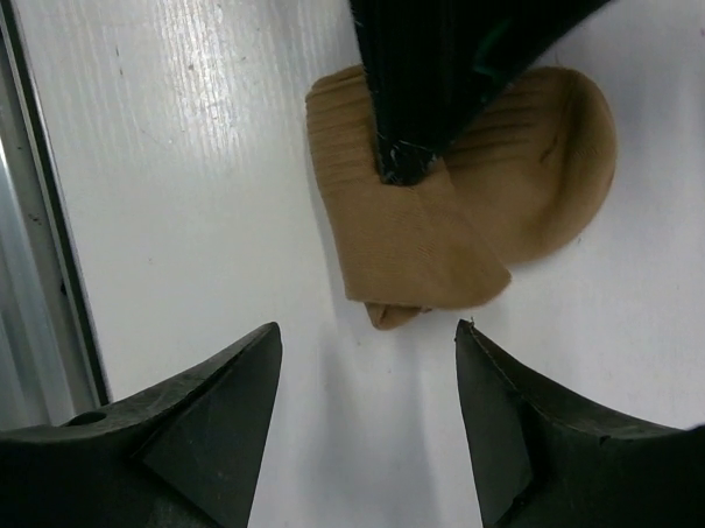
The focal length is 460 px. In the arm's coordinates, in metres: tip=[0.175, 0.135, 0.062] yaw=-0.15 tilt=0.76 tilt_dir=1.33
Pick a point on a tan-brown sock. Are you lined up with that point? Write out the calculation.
Tan-brown sock: pixel (413, 255)
Spot straight below the gripper: (363, 312)
Gap right in the image ≈ 0.019 m
Gap up in the image ≈ 0.024 m
Image right, in the arm's axes = (cos(yaw), sin(yaw)) = (cos(-0.15), sin(-0.15)) = (0.989, -0.149)
Image up, in the arm's axes = (-sin(yaw), cos(yaw)) = (0.149, 0.989)
Move = gap right × image right + gap up × image up = 0.019 × (0.989, -0.149) + 0.024 × (0.149, 0.989) = (0.022, 0.021) m
Goal = tip + move = (0.175, 0.135) + (0.022, 0.021) = (0.197, 0.156) m
Distance to move = √(0.022² + 0.021²) = 0.030 m
Lined up (within 0.02 m)? 0.030 ≥ 0.02, so no
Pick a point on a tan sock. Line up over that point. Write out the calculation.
Tan sock: pixel (524, 180)
Spot straight below the gripper: (363, 312)
Gap right in the image ≈ 0.070 m
Gap up in the image ≈ 0.054 m
Image right, in the arm's axes = (cos(yaw), sin(yaw)) = (cos(-0.15), sin(-0.15)) = (0.989, -0.149)
Image up, in the arm's axes = (-sin(yaw), cos(yaw)) = (0.149, 0.989)
Move = gap right × image right + gap up × image up = 0.070 × (0.989, -0.149) + 0.054 × (0.149, 0.989) = (0.077, 0.043) m
Goal = tip + move = (0.175, 0.135) + (0.077, 0.043) = (0.252, 0.178) m
Distance to move = √(0.077² + 0.043²) = 0.088 m
Lined up to begin with (within 0.02 m)? 0.088 ≥ 0.02, so no
